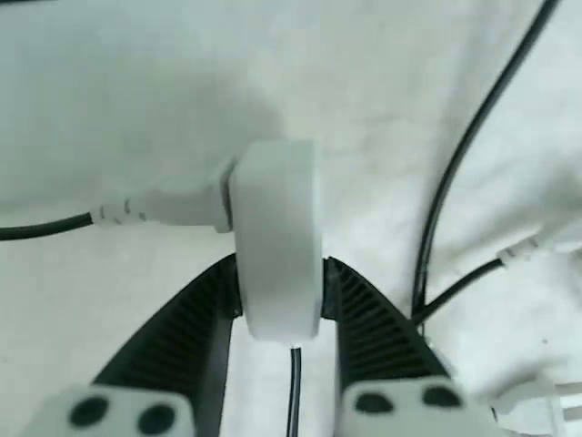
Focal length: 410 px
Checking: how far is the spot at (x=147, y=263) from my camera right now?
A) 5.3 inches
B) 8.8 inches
A
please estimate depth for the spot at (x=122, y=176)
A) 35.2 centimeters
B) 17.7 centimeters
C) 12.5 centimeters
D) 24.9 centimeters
C
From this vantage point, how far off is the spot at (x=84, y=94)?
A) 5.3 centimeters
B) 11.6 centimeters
B
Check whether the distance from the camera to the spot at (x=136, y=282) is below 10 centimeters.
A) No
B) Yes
A
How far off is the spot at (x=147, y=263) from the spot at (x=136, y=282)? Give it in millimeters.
8 millimeters
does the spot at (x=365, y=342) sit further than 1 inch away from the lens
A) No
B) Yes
B
